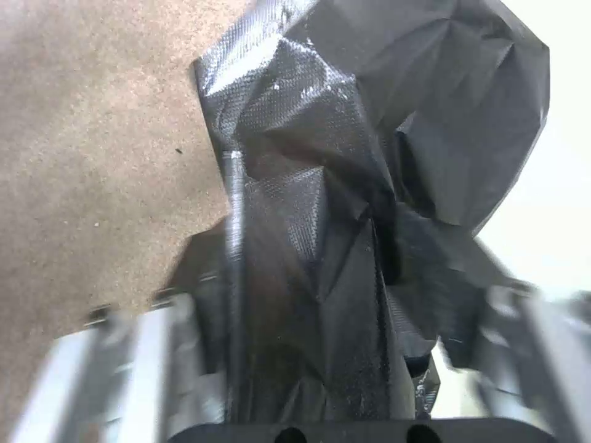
- dist the surface at (107, 134) to the surface at (18, 145): 4.9 inches
- the surface at (84, 245) camera depth: 16.1 inches
- camera-to-surface at (93, 47) distance: 19.8 inches
- the surface at (98, 158) depth from viewpoint: 17.7 inches
- depth reading for the surface at (105, 136): 18.1 inches
